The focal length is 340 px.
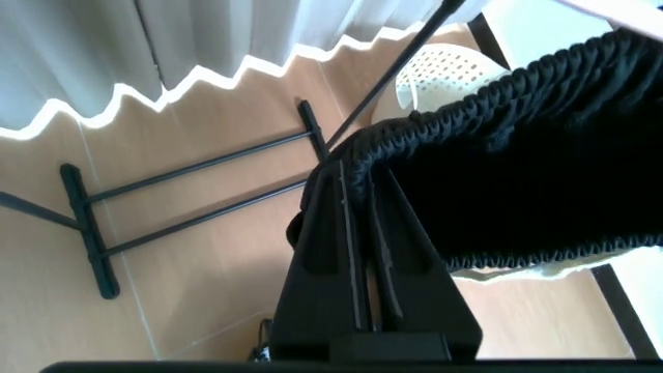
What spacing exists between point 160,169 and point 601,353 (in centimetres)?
184.1

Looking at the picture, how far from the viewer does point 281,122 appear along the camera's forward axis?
1212 millimetres

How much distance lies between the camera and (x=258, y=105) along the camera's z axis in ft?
3.965

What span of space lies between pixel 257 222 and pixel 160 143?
0.402 meters

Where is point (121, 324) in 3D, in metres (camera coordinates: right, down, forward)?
(-0.550, 0.367, 0.886)

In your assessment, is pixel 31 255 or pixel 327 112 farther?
pixel 327 112

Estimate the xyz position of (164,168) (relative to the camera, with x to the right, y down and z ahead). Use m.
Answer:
(-0.517, -0.059, 1.056)

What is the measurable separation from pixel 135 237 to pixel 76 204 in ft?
0.594

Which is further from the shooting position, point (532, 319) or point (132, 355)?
point (532, 319)

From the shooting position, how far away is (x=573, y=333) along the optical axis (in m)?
1.363

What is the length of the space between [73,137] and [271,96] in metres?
0.636

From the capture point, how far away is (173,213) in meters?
1.026

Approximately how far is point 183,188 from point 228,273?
30.1 cm

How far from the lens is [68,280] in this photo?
2.923 feet

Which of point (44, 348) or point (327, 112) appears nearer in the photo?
point (44, 348)

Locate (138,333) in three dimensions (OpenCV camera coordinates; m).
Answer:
(-0.507, 0.391, 0.889)

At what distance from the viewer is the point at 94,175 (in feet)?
3.256

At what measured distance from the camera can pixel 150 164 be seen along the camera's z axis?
3.437 ft

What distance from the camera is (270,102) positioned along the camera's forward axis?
1227 mm

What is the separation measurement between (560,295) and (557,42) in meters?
1.016

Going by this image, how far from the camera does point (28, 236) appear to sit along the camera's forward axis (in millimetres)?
897
